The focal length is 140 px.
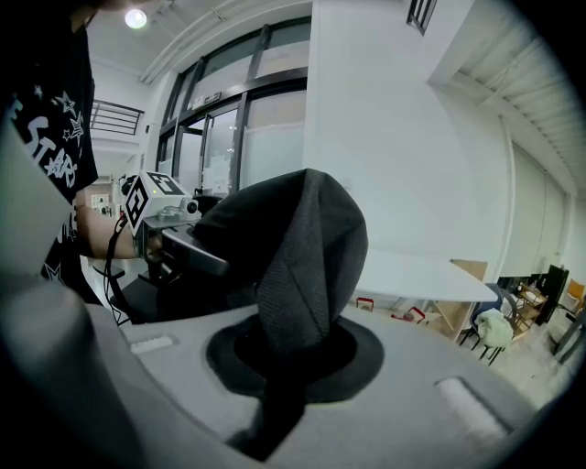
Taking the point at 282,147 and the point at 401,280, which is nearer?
the point at 401,280

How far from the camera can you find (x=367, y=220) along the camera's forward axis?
3.403ft

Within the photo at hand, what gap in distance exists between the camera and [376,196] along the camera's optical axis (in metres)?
0.986

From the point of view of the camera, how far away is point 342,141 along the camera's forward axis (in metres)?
0.982

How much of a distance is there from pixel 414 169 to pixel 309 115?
987mm

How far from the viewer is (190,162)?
75.40 inches

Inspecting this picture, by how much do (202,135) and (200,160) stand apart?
1.394ft

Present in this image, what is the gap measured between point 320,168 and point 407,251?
101.8cm

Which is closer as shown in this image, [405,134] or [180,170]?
[405,134]

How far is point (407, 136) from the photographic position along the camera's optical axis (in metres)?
0.805

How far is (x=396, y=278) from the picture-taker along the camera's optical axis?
1.775 feet

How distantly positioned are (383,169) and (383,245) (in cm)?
61.3

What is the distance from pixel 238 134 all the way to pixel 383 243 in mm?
2049

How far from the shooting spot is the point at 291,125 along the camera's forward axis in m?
1.381

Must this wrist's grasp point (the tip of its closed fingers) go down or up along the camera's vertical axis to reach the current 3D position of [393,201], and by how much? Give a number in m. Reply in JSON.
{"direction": "up", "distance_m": 0.294}

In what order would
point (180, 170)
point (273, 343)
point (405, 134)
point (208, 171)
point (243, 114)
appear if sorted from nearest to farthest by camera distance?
point (273, 343), point (405, 134), point (243, 114), point (208, 171), point (180, 170)

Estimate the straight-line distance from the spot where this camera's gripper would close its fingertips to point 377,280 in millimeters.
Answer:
590

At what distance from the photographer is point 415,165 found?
838mm

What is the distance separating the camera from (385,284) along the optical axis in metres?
0.502

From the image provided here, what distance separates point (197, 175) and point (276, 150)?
1.419 meters

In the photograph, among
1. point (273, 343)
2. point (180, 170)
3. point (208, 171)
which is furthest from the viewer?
point (180, 170)

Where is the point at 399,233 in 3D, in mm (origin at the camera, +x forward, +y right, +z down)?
(965, 855, 14)

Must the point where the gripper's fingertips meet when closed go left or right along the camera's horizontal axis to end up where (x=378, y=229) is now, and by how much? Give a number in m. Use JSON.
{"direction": "right", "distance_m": 0.690}

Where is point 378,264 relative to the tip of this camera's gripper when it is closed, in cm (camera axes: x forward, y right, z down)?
(62.0, 50.1, 13.9)

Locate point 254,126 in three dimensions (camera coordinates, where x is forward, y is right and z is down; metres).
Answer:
(1.533, -0.529, -1.379)

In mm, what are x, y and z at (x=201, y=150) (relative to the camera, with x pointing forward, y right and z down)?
(1771, -1462, -1280)

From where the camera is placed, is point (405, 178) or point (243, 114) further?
point (243, 114)
